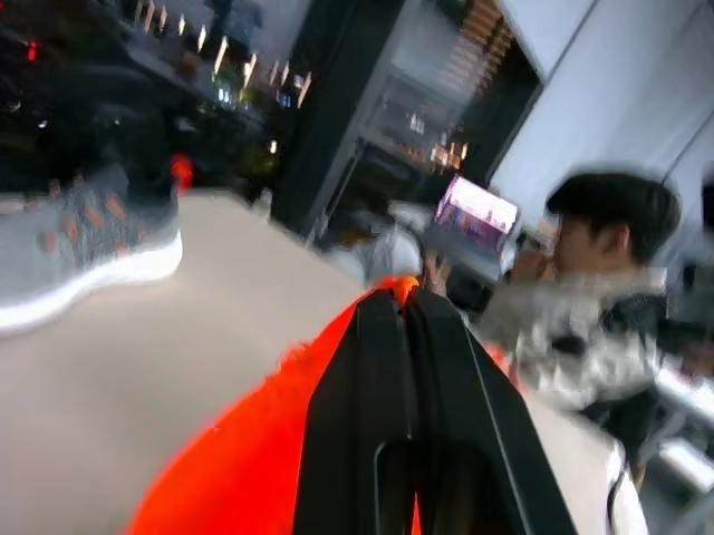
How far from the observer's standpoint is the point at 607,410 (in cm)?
85.8

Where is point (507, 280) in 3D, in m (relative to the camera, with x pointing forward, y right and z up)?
(1.040, 0.353, -0.019)

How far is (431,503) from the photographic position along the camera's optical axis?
0.210 ft

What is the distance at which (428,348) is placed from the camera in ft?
0.235

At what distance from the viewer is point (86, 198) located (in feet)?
1.222

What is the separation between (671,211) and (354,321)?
3.257 feet

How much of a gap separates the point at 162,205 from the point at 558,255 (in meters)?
0.815

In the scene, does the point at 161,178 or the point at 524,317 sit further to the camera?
the point at 524,317

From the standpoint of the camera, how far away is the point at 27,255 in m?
0.332

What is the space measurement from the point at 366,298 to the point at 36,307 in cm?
33.9

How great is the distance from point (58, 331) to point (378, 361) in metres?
0.380

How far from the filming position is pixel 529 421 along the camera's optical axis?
6.4 centimetres

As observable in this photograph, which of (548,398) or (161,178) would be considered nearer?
(161,178)

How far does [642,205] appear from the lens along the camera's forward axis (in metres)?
0.857

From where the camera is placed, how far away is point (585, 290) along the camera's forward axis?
879 millimetres

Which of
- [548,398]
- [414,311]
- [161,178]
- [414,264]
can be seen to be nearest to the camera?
[414,311]

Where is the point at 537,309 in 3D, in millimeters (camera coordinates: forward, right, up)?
(903, 369, -76)

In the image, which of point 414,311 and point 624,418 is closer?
point 414,311

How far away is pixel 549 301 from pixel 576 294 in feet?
0.170

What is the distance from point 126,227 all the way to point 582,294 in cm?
81.7

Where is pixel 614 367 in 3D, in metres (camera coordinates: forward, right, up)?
(0.797, 0.467, -0.173)

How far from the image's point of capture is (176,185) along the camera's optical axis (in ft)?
1.531

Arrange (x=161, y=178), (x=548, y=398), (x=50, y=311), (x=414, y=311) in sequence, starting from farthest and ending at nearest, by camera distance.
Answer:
(x=548, y=398) > (x=161, y=178) > (x=50, y=311) > (x=414, y=311)
